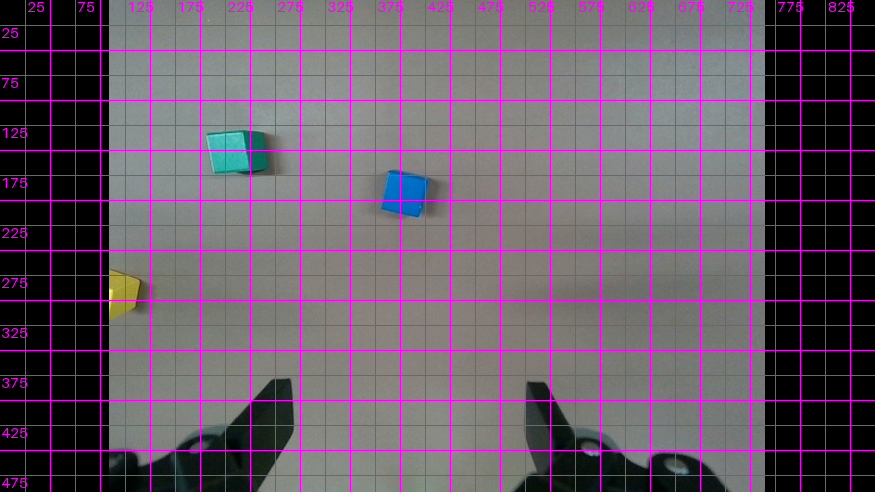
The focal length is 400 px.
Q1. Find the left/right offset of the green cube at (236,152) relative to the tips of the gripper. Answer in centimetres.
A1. Left: 24.1 centimetres

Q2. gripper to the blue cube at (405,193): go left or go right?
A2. Left

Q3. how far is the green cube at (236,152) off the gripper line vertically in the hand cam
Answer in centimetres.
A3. Up: 14.0 centimetres

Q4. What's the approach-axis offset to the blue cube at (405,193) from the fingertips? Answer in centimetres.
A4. Approx. 34.5 centimetres

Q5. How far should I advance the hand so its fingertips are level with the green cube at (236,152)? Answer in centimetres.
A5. Approx. 35.3 centimetres

